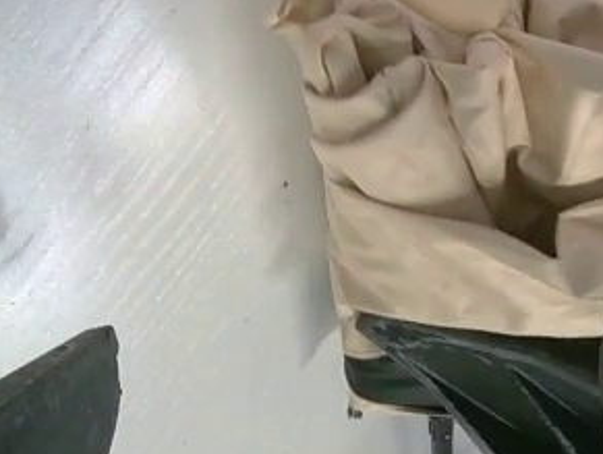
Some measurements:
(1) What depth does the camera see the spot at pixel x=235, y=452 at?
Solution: 24.7 centimetres
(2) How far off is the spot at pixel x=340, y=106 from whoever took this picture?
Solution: 14.5 centimetres
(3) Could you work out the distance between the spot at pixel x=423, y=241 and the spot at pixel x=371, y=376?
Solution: 6.7 centimetres
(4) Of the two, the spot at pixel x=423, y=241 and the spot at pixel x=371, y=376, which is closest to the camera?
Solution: the spot at pixel x=423, y=241
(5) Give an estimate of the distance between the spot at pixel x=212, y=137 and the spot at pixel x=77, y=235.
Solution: 3.4 centimetres
